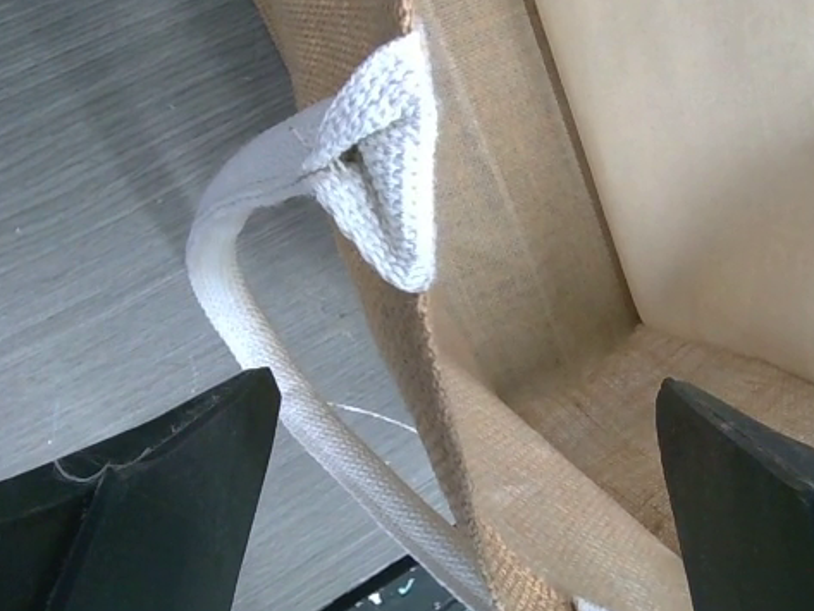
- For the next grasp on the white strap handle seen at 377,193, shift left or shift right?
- Left
